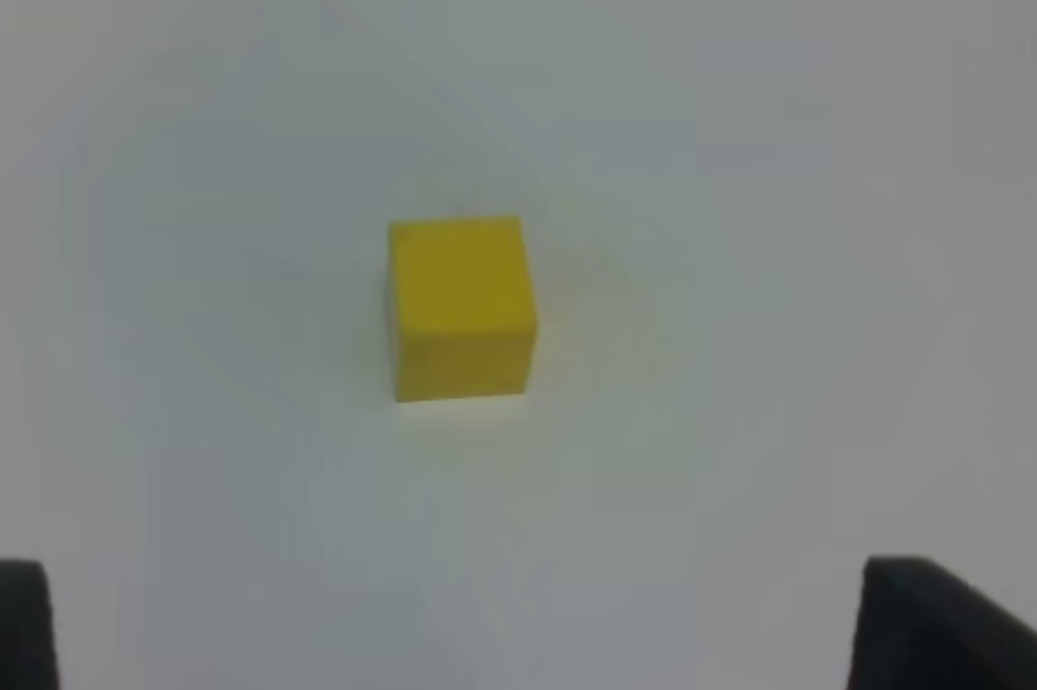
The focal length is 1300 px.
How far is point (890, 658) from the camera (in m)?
0.11
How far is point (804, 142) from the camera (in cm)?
45.3
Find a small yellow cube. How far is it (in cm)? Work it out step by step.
Pixel: (463, 309)
Edge pixels: (458, 217), (468, 397)
Span in pixels = √((468 − 458)² + (397 − 217)²) = 180 px
Physical span ≈ 5.3 cm
Distance from the camera = focal length × physical span / span in pixels = 1300 × 5.3 / 180 = 38.3 cm
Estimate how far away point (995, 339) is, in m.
0.41
